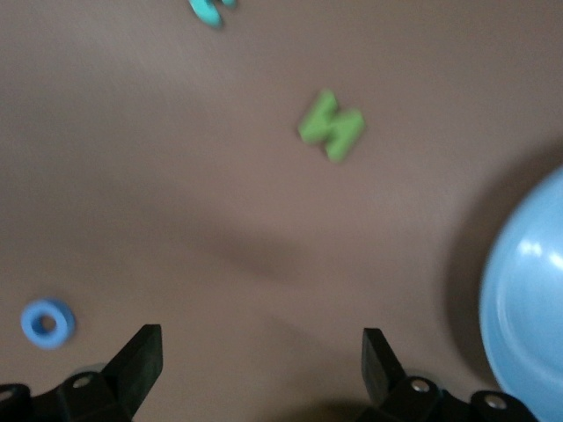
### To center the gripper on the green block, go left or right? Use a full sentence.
Relative to my fingers, the green block is on my right.

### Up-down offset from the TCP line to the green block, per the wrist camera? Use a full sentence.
Looking through the wrist camera, the vertical separation between the gripper's forward line and the green block is 0.11m up.

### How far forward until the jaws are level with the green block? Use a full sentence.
The forward distance from the fingertips along the gripper's axis to the green block is 0.06m.

